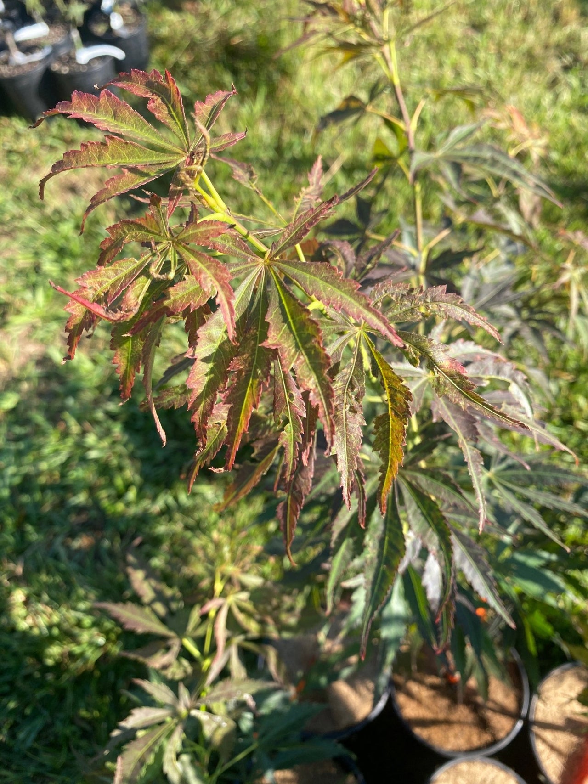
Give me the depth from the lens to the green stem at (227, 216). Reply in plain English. The photo places the green stem at (227, 216) at a depth of 44.5 cm.
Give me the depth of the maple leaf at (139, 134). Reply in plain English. The photo places the maple leaf at (139, 134) at a depth of 44.0 cm.
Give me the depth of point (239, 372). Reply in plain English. The photo places point (239, 372) at a depth of 42.5 cm.
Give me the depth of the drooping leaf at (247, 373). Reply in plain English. The photo places the drooping leaf at (247, 373) at a depth of 42.4 cm.
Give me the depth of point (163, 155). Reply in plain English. The photo places point (163, 155) at a depth of 44.3 cm.
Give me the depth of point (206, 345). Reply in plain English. The photo places point (206, 345) at a depth of 42.2 cm.
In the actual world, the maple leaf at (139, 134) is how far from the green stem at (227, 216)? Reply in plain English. The segment joining the maple leaf at (139, 134) and the green stem at (227, 216) has a length of 5.5 cm.
